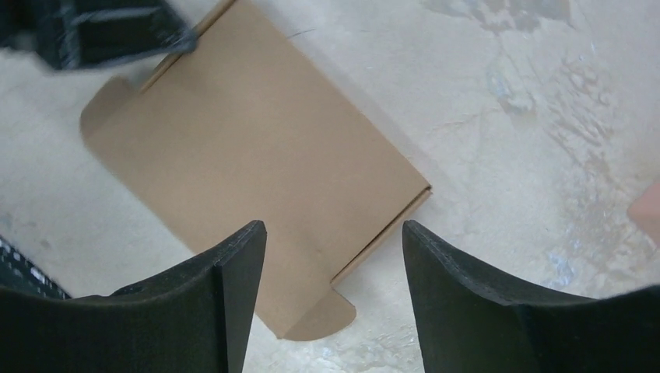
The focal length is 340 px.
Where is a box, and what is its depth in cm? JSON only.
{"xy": [257, 156], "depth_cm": 22.6}
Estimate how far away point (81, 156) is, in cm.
26.4
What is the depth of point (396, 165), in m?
0.22
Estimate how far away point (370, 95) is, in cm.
26.6
